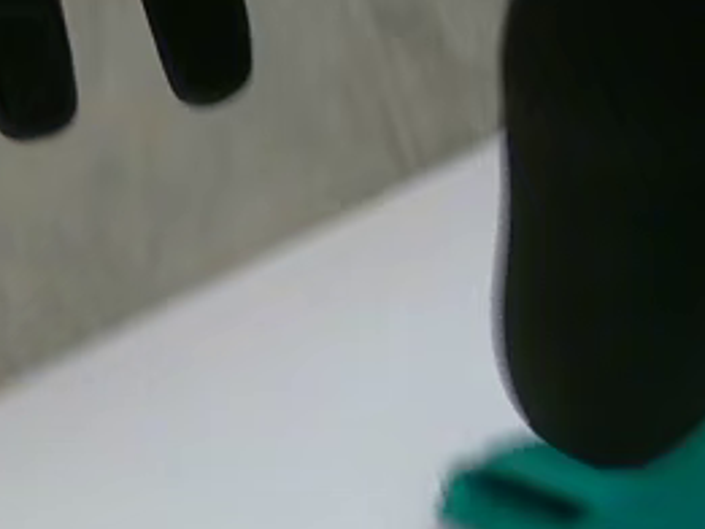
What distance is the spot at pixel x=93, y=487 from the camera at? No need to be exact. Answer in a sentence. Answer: The range from the camera to the spot at pixel x=93, y=487 is 0.51 m.
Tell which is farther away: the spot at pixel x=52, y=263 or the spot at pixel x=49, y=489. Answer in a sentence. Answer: Of the two, the spot at pixel x=52, y=263 and the spot at pixel x=49, y=489, the farther is the spot at pixel x=52, y=263.
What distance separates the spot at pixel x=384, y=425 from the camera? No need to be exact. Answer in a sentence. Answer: From the lens, the spot at pixel x=384, y=425 is about 0.48 m away.
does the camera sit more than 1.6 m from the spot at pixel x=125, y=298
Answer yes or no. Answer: No
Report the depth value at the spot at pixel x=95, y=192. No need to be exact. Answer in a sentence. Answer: The distance from the camera to the spot at pixel x=95, y=192 comes out to 0.72 m.
